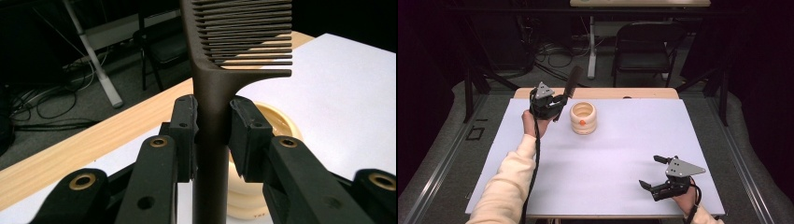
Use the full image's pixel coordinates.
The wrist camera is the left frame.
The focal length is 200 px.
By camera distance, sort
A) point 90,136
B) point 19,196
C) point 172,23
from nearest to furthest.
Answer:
1. point 19,196
2. point 90,136
3. point 172,23

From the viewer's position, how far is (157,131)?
33.0 cm

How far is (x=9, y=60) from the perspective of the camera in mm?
1283

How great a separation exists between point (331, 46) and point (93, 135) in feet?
1.776

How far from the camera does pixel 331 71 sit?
399 millimetres

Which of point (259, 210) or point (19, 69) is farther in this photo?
point (19, 69)

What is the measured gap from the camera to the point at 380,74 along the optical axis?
0.382 m

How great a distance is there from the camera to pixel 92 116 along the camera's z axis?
135.9cm

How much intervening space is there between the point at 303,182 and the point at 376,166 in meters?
0.286

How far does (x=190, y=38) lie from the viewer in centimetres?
10.7

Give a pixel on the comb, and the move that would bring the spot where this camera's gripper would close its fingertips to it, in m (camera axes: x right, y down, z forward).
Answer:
[219, 80], offset (0.001, -0.018, -0.013)

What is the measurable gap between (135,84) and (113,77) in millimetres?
234

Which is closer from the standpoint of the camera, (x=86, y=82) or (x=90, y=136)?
(x=90, y=136)

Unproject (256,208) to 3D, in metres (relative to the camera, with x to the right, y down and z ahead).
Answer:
(0.059, 0.097, 0.203)

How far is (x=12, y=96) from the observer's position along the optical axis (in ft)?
5.075

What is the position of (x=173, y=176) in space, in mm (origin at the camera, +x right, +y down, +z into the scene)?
(-7, 19, 61)

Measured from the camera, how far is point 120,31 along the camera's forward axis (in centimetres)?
147.4

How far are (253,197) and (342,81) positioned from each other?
0.320 m
